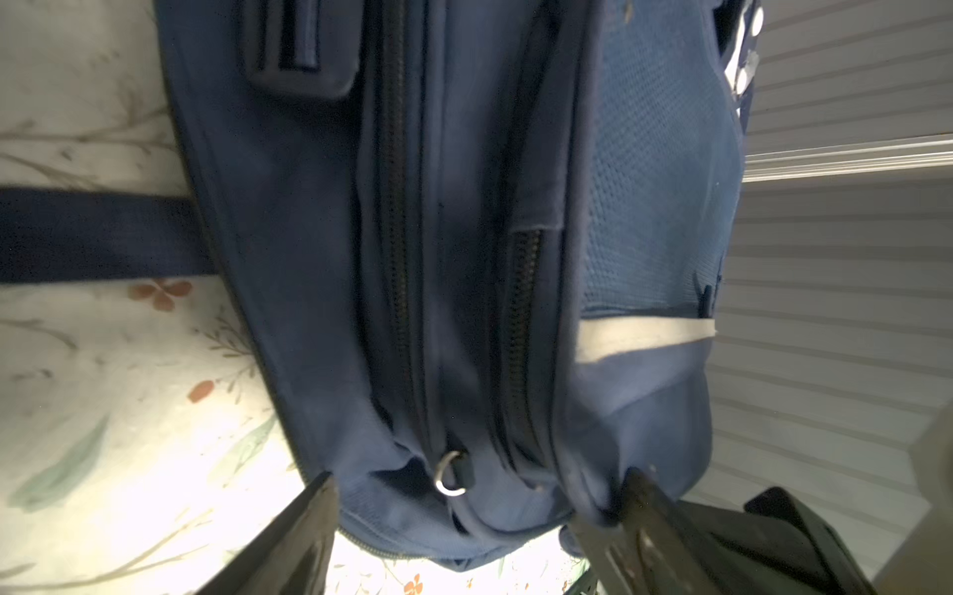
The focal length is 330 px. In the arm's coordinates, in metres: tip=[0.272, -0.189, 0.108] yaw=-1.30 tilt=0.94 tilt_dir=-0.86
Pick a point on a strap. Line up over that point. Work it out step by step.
Strap: pixel (117, 244)
Where the gripper would land: (456, 480)
Error right in the picture ≈ -0.056 m
Error up in the picture ≈ 0.064 m
Picture right, in the arm's axes = (cos(yaw), sin(yaw)) = (cos(-1.30), sin(-1.30)) = (0.267, -0.964)
Picture up, in the arm's axes = (-sin(yaw), cos(yaw)) = (0.964, 0.267)
Move = error right · picture right + error up · picture up = -0.056 · (0.267, -0.964) + 0.064 · (0.964, 0.267) = (0.047, 0.071) m
Target = tip + move = (0.272, -0.189) + (0.047, 0.071) = (0.319, -0.118) m
Length of the move = √(0.047² + 0.071²) = 0.085 m
Lined up already (within 0.02 m)? 0.085 ≥ 0.02, so no
